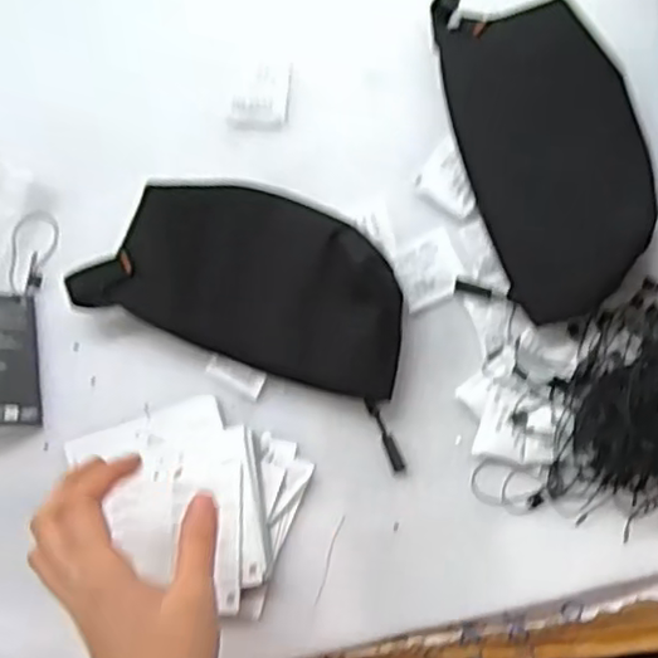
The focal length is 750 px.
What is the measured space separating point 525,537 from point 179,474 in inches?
8.65

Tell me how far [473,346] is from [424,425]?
0.056m

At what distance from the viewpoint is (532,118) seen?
0.452 m

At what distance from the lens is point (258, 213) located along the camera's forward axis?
0.498 metres

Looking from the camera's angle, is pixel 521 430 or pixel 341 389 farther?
pixel 341 389

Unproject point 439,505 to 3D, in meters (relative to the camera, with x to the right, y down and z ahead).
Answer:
(0.065, 0.104, 0.433)

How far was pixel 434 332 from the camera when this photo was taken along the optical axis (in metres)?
0.462

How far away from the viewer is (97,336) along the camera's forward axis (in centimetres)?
55.1

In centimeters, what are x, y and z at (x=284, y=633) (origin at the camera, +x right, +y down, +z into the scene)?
(-2.9, 18.5, 44.4)

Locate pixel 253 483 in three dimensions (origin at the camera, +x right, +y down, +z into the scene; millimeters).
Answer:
(-45, 96, 467)

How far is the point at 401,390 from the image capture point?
0.457 metres

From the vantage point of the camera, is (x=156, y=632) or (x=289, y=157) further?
(x=289, y=157)

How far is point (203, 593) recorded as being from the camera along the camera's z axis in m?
0.380

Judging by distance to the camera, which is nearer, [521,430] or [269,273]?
[521,430]

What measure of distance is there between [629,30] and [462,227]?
15.8cm

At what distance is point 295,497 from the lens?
46.7cm

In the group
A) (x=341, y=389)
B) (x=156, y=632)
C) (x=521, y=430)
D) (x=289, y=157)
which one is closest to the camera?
(x=156, y=632)

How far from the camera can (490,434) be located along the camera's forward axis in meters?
0.427

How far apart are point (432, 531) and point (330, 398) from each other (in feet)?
0.352

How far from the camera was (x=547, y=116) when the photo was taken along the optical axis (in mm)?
448

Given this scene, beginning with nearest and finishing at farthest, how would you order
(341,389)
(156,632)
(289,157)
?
(156,632) → (341,389) → (289,157)

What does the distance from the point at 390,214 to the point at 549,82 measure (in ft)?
0.396

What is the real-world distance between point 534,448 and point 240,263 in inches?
8.52
